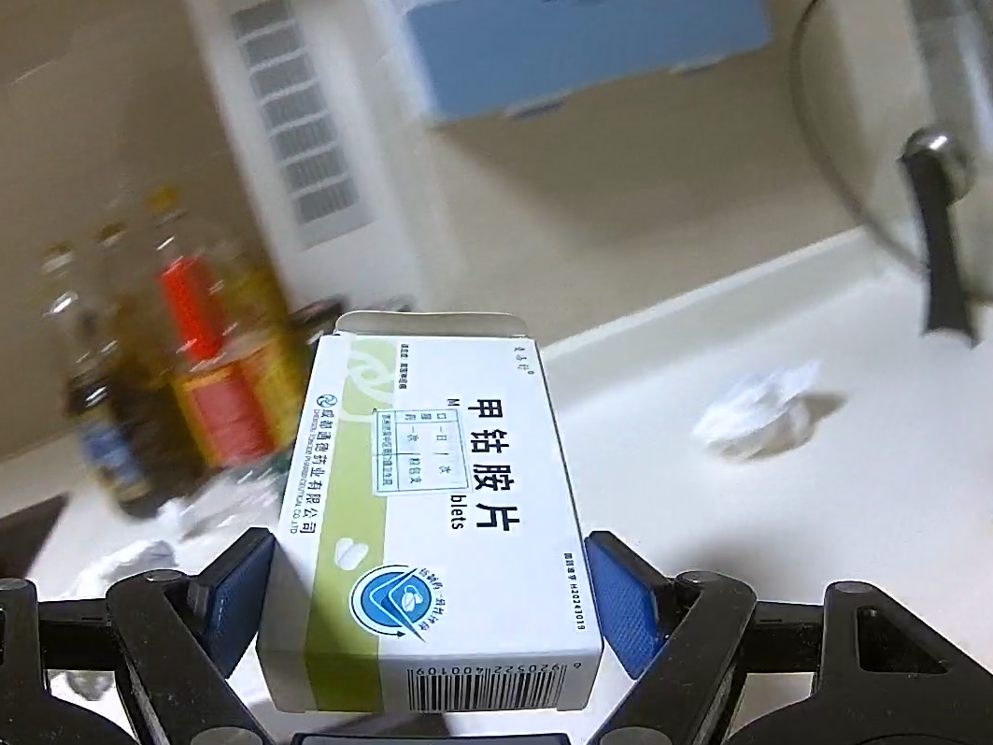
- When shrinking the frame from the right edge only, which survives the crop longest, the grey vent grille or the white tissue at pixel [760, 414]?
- The grey vent grille.
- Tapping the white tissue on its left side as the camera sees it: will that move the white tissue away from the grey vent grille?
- Yes.
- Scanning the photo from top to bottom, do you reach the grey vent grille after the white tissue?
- No.
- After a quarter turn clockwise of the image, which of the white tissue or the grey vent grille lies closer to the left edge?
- The white tissue.
